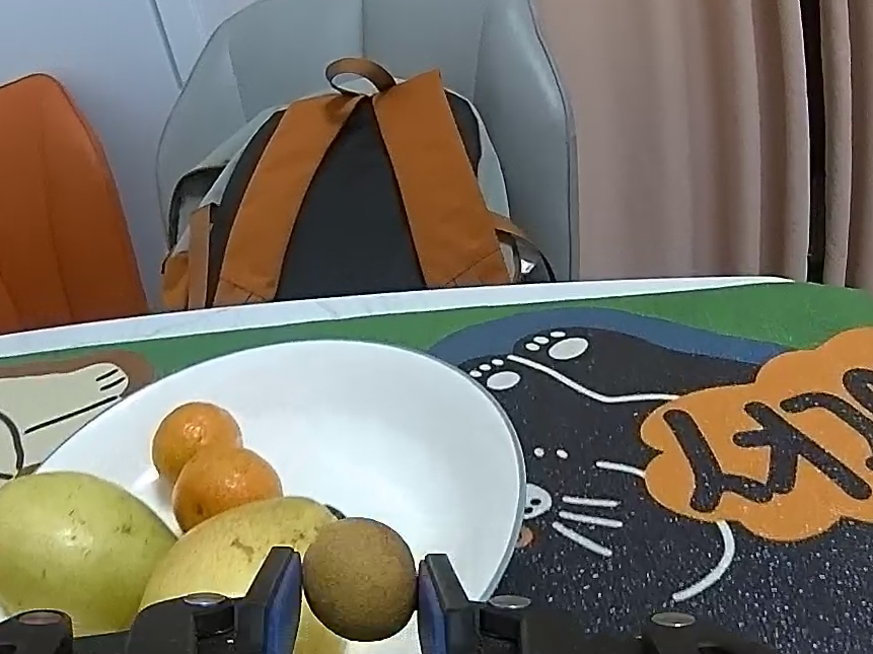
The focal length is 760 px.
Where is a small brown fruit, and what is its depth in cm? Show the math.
Pixel: (360, 579)
Opposite edges: (359, 517), (359, 642)
Size in pixels = 642 − 517 = 125 px
Actual size ≈ 2.3 cm
Depth = focal length × actual size / size in pixels = 760 × 2.3 / 125 = 14.0 cm
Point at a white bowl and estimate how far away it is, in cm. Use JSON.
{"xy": [444, 417], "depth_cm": 28.8}
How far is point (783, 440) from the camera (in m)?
0.276
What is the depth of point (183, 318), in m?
0.495
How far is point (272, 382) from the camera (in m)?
0.339
